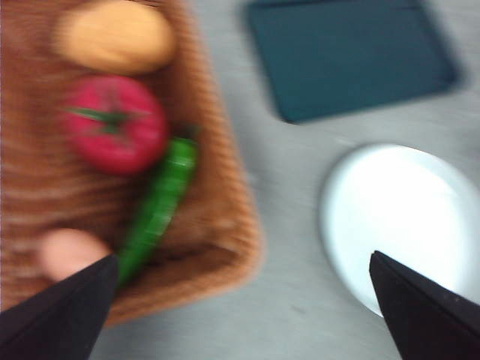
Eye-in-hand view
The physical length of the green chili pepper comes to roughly 13.8 cm.
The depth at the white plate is 37.2 cm.
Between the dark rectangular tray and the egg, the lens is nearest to the egg.
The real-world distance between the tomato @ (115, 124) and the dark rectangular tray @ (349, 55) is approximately 29.9 cm.
